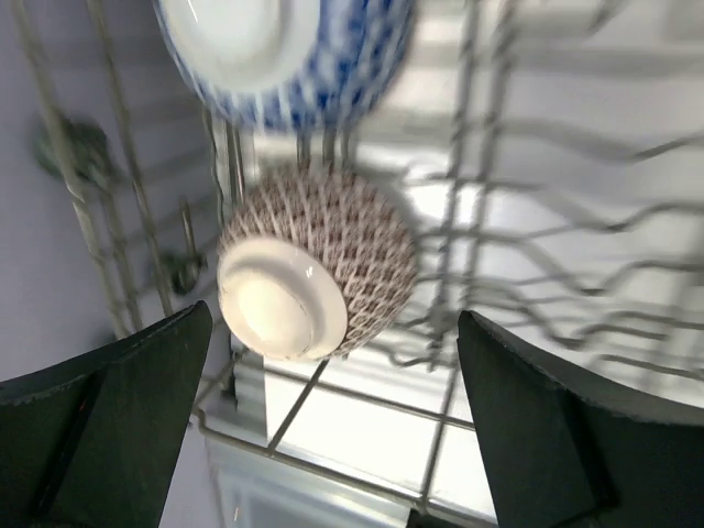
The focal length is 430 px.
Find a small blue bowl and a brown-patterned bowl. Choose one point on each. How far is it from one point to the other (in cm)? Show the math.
Small blue bowl: at (326, 57), depth: about 16.3 cm
Brown-patterned bowl: at (316, 248), depth: about 19.6 cm
Gap in the image plane: about 7.2 cm
Depth gap = 19.6 - 16.3 = 3.3 cm
Distance = sqrt(gap in the image plane^2 + depth gap^2) = sqrt(7.2^2 + 3.3^2) = 7.9 cm
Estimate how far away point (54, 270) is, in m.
0.21
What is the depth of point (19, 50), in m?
0.17
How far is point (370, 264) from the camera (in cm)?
20.6
